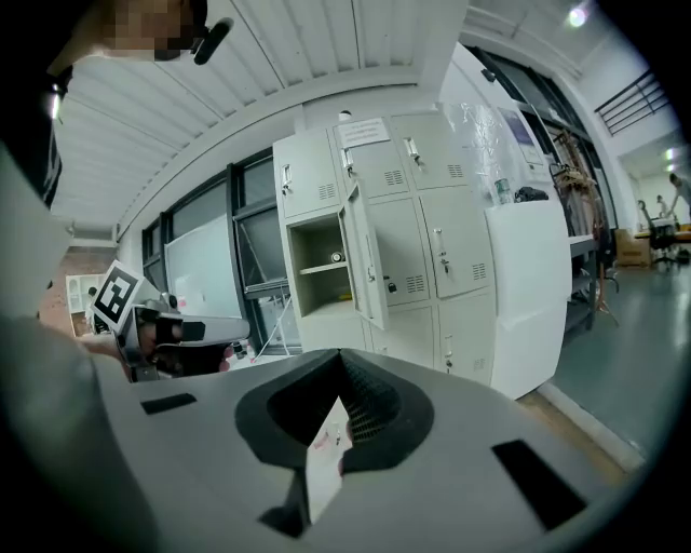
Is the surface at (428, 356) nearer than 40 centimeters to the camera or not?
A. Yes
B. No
B
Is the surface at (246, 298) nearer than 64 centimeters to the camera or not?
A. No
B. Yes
A
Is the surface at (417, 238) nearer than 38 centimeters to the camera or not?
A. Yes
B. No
B
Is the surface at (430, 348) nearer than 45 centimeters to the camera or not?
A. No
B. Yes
A
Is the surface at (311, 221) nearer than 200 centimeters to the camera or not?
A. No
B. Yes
B
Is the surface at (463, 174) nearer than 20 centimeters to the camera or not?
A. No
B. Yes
A
